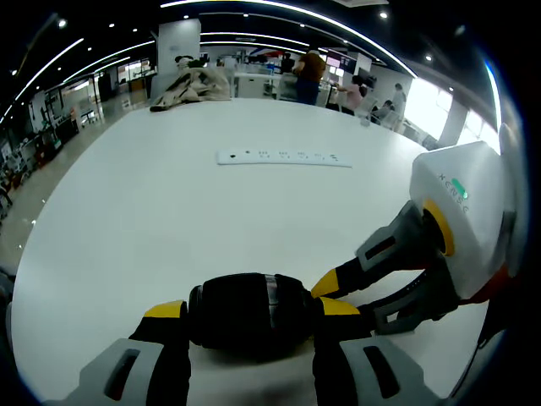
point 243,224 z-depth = 221mm
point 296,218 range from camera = 237mm
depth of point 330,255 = 202mm
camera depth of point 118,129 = 436mm
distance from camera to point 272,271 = 183mm
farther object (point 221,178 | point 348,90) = point 348,90
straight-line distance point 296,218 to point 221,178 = 132mm
